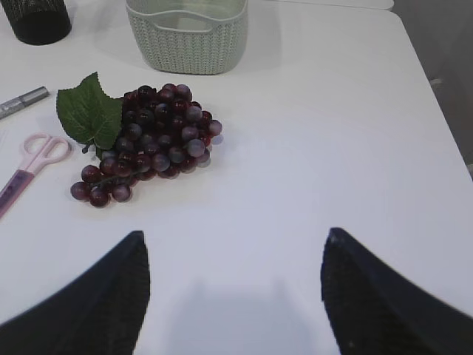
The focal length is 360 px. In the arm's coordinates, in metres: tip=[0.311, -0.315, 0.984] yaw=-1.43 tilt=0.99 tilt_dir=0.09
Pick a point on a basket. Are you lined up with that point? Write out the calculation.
Basket: pixel (182, 36)
Going straight down, the gripper lands at: (208, 334)
Offset right in the picture ~ -0.043 m
Offset up in the picture ~ 0.331 m
Picture right, in the arm's axes = (cos(yaw), sin(yaw)) = (cos(-1.43), sin(-1.43)) = (0.140, -0.990)
Picture up, in the arm's axes = (-sin(yaw), cos(yaw)) = (0.990, 0.140)
Move = offset right * picture right + offset up * picture up = -0.043 * (0.140, -0.990) + 0.331 * (0.990, 0.140) = (0.322, 0.089) m
Target = tip + move = (0.311, -0.315) + (0.322, 0.089) = (0.633, -0.226) m
Length of the move = sqrt(0.322**2 + 0.089**2) = 0.334 m
Lined up (within 0.02 m)? 0.334 >= 0.02, so no
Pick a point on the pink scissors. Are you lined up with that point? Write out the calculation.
Pink scissors: pixel (35, 160)
Going straight down, the gripper lands at: (208, 334)
Offset right in the picture ~ -0.193 m
Offset up in the picture ~ 0.175 m
Picture right, in the arm's axes = (cos(yaw), sin(yaw)) = (cos(-1.43), sin(-1.43)) = (0.140, -0.990)
Picture up, in the arm's axes = (-sin(yaw), cos(yaw)) = (0.990, 0.140)
Move = offset right * picture right + offset up * picture up = -0.193 * (0.140, -0.990) + 0.175 * (0.990, 0.140) = (0.146, 0.216) m
Target = tip + move = (0.311, -0.315) + (0.146, 0.216) = (0.457, -0.099) m
Length of the move = sqrt(0.146**2 + 0.216**2) = 0.261 m
Lined up (within 0.02 m)? 0.261 >= 0.02, so no
